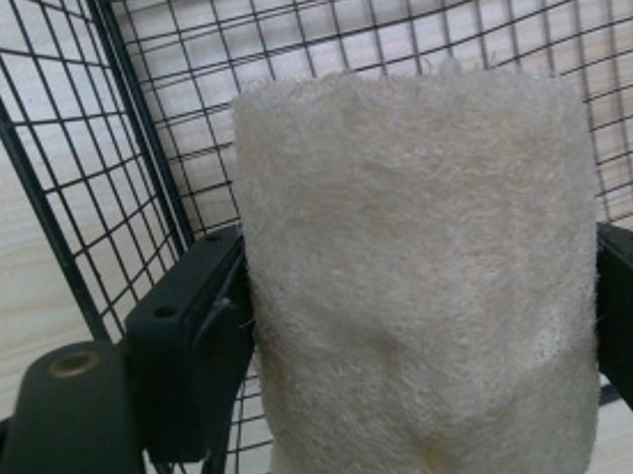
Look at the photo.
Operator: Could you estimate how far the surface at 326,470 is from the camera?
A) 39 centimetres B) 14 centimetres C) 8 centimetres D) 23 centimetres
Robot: C
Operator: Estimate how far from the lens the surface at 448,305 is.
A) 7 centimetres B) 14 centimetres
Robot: A
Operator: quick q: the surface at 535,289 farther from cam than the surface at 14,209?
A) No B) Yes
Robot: A
